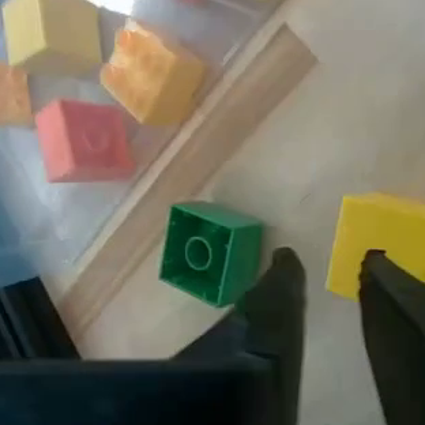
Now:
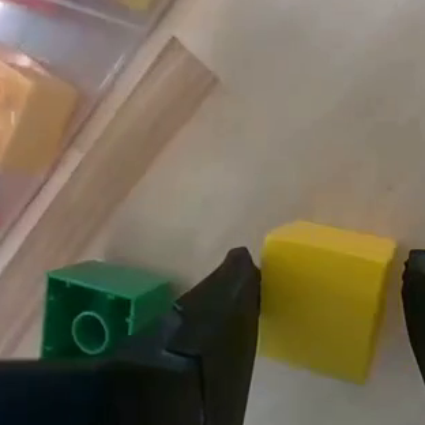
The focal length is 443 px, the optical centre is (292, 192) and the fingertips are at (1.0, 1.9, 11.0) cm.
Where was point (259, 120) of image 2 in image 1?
[348, 95]
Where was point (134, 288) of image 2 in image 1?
[234, 222]
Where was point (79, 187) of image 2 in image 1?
[200, 141]
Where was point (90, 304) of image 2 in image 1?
[200, 231]
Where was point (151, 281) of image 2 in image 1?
[248, 219]
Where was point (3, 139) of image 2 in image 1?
[148, 100]
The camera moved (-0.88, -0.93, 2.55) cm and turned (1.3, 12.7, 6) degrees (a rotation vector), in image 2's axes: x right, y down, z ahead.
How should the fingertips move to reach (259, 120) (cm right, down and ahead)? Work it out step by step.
In image 1: (348, 95)
Lens distortion: small
With the camera's turn undone = (348, 95) rotated by (-1.3, -12.7, -6) degrees = (240, 105)
Disparity in x = 240 - 259 = -19 px
Pixels from centre = 240 - 292 = -52 px
Depth = (focal length * move right - pixels from centre * move ahead) / disparity = (443 * (-0.88) - (-52) * 2.55) / (-19) = (-389.84 - (-132.6)) / (-19) = -257.24 / (-19) = 13.5 cm
Right of the camera = (x - centre x) * depth / focal length = (259 - 292) * 13.5 / 443 = -1.0 cm
Down from the camera = (y - centre y) * depth / focal length = (120 - 192) * 13.5 / 443 = -2.2 cm
From the fingertips = (right, down, depth) - fingertips = (-1.0, -2.2, 13.5) - (1.0, 1.9, 11.0) = (-2.0, -4.1, 2.5) cm
Is that point where the fingertips would close? no
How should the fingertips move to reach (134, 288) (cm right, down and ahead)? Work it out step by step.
In image 1: (234, 222)
Lens distortion: small
With the camera's turn undone = (234, 222) rotated by (-1.3, -12.7, -6) degrees = (134, 246)
Disparity in y = 246 - 288 = -42 px
Pixels from centre = 246 - 192 = 54 px
Depth = (focal length * move down - pixels from centre * move ahead) / disparity = (443 * (-0.93) - 54 * 2.55) / (-42) = (-411.99 - 137.7) / (-42) = -549.69 / (-42) = 13.1 cm
Right of the camera = (x - centre x) * depth / focal length = (134 - 292) * 13.1 / 443 = -4.7 cm
Down from the camera = (y - centre y) * depth / focal length = (288 - 192) * 13.1 / 443 = 2.8 cm
From the fingertips = (right, down, depth) - fingertips = (-4.7, 2.8, 13.1) - (1.0, 1.9, 11.0) = (-5.7, 0.9, 2.1) cm
Is that point where the fingertips would close? no
